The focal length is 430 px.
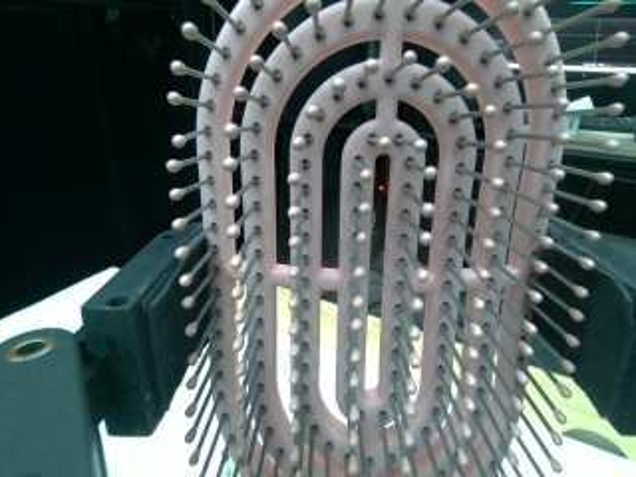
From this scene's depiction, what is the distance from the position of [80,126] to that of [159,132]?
0.251m

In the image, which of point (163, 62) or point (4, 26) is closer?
point (4, 26)

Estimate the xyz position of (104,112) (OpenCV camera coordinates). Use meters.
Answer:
(-0.606, -0.359, 1.247)

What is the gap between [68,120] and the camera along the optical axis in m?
1.162

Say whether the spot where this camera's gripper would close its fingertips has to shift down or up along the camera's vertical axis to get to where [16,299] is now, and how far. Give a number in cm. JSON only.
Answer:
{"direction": "down", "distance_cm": 14.9}

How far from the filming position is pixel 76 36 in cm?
112.9

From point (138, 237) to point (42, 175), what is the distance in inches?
14.56

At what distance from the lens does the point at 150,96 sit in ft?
4.413

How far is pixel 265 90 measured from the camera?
0.276ft

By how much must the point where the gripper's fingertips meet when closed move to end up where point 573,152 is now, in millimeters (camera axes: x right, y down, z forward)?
(544, -195, 804)

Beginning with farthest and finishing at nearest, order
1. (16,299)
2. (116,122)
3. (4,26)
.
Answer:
(116,122), (16,299), (4,26)

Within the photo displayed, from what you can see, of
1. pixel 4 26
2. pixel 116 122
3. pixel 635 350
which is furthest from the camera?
pixel 116 122

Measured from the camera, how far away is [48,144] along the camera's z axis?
3.703 ft

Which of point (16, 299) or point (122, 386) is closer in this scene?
point (122, 386)

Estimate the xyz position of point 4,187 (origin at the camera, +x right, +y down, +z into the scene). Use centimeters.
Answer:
(-74.5, -12.1, 105.4)

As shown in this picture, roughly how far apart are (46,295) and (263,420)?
1.333 meters

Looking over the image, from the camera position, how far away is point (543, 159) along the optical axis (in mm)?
80

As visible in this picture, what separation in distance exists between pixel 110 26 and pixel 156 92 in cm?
21.8

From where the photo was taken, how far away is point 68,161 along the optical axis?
46.66 inches

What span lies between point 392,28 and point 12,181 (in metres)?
1.247

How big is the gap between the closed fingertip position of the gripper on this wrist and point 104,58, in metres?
1.348

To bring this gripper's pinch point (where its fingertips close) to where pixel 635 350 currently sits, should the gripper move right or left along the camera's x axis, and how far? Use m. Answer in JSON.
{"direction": "right", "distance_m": 0.037}

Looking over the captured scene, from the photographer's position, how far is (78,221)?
1.248 m

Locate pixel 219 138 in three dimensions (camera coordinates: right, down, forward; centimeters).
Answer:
(-1.9, -2.0, 8.6)

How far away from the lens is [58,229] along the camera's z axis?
1.200 meters

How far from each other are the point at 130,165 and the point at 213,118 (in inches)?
55.36

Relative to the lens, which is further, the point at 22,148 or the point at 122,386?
the point at 22,148
